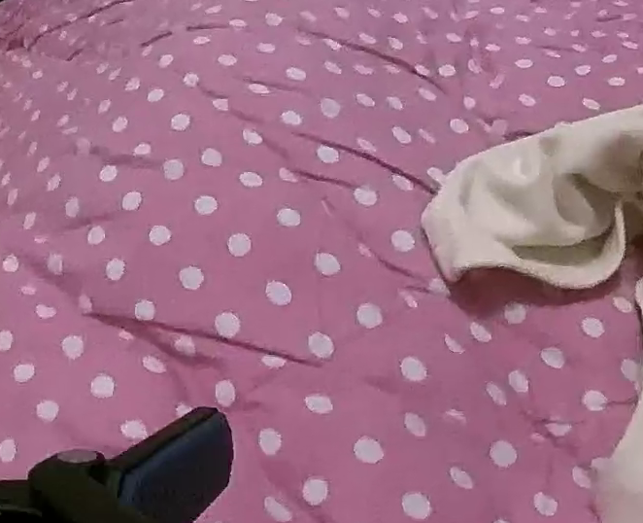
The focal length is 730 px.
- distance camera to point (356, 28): 40.1 cm.
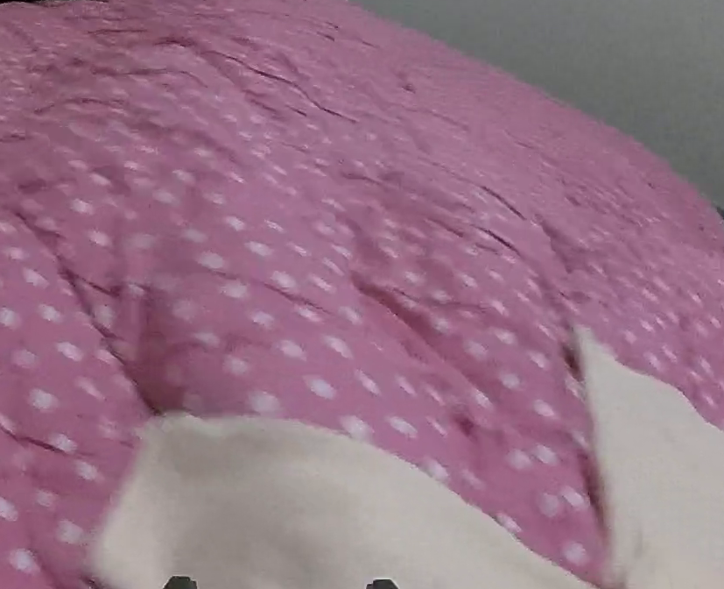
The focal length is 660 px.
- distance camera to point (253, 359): 25.9 cm.
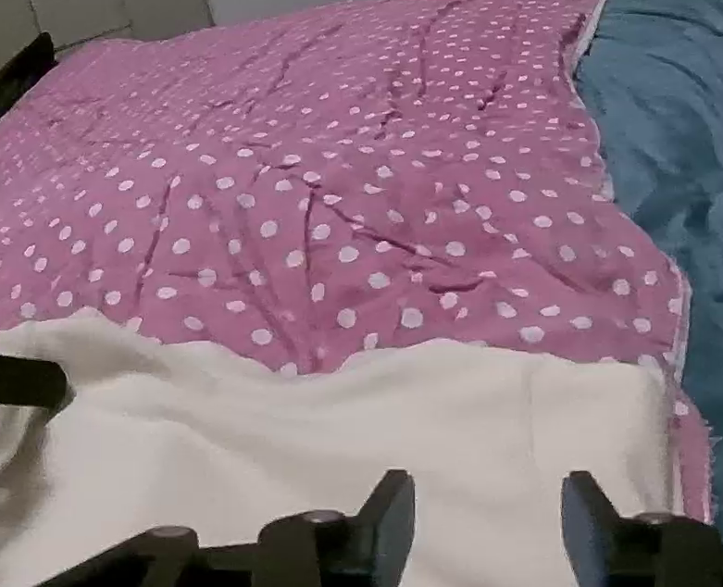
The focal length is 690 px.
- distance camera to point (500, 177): 40.5 cm.
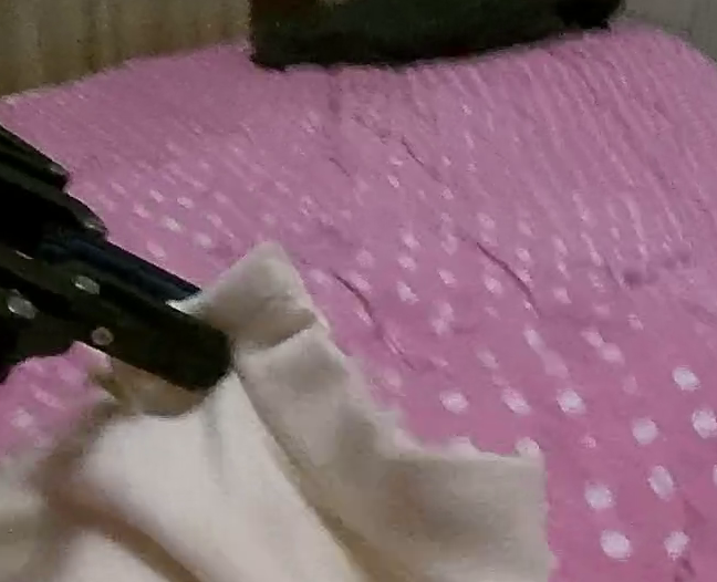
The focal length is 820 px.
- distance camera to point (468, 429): 29.9 cm.
